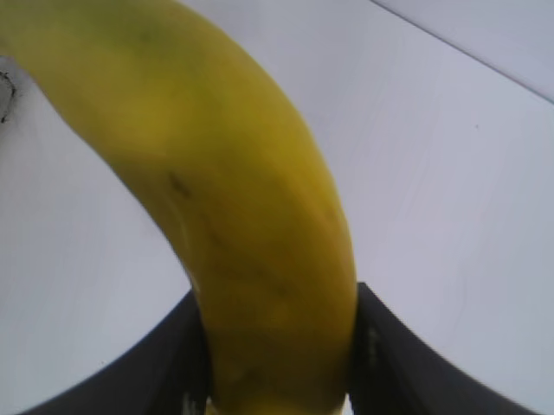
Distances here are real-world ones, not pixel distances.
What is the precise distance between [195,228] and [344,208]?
10.65 inches

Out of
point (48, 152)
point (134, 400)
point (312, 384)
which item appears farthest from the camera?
point (48, 152)

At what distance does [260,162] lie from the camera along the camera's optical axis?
78mm

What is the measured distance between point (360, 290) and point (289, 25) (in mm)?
272

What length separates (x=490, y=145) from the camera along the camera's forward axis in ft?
1.19

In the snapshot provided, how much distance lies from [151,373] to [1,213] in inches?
11.43

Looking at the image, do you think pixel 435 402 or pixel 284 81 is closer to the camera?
pixel 435 402

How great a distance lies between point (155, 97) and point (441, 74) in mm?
328

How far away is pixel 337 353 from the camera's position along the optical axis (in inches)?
3.69

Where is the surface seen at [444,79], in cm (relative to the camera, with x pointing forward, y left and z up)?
(35.5, -13.1, 9.4)

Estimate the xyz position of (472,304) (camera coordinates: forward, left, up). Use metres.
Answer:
(0.360, -0.155, -0.086)

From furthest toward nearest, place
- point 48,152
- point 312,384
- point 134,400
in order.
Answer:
point 48,152, point 312,384, point 134,400

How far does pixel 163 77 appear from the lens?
0.07 m

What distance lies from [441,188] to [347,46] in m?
0.13

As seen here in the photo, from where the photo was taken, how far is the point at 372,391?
0.298 feet

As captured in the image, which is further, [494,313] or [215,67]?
[494,313]

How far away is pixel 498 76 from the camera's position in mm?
362

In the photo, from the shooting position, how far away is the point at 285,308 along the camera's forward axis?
8.6 cm

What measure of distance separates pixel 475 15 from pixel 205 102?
35.1 centimetres

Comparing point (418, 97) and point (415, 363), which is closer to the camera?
point (415, 363)

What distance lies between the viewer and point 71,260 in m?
0.32

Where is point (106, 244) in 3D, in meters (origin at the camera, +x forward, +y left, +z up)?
(0.319, 0.124, -0.033)

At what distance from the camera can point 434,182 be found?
1.163ft
